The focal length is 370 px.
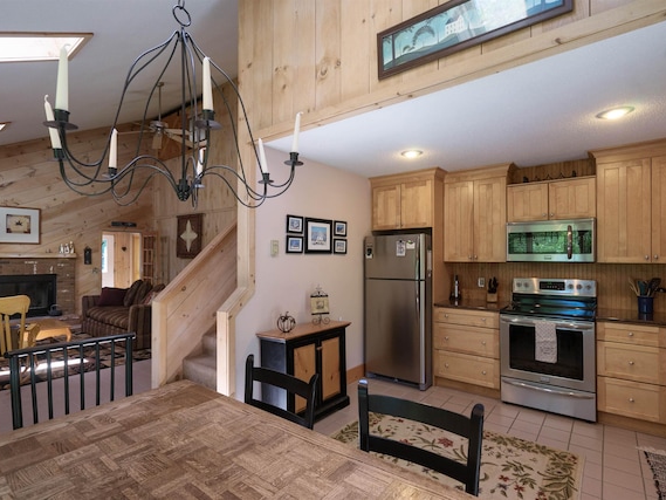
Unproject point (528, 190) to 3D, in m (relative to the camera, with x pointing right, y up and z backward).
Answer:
(2.01, 0.61, -3.83)

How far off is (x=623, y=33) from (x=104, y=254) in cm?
1163

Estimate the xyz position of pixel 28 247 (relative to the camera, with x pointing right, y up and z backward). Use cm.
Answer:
(-583, 4, -721)

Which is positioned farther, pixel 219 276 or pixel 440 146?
pixel 219 276

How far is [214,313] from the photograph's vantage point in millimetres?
4049

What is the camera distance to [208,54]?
16.1 feet

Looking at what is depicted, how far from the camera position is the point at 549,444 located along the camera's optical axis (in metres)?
2.86

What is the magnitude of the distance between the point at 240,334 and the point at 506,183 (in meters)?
3.09

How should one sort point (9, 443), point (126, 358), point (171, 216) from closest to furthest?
1. point (9, 443)
2. point (126, 358)
3. point (171, 216)

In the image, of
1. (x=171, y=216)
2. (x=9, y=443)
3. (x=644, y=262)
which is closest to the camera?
(x=9, y=443)

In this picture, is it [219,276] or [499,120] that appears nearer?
[499,120]

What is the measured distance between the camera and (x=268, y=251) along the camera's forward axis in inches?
131

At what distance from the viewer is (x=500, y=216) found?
13.1 feet

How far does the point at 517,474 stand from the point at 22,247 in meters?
8.65

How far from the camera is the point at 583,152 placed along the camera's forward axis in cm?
353

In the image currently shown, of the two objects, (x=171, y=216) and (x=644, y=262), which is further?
(x=171, y=216)

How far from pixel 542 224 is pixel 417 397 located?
2.15m

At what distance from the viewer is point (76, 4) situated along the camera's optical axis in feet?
8.60

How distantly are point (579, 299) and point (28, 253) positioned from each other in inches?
354

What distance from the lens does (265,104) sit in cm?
309

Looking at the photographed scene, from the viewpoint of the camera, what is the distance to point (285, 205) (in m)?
3.48

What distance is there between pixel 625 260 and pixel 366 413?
124 inches

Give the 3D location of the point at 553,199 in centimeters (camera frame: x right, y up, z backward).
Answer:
(218, 50, -369)
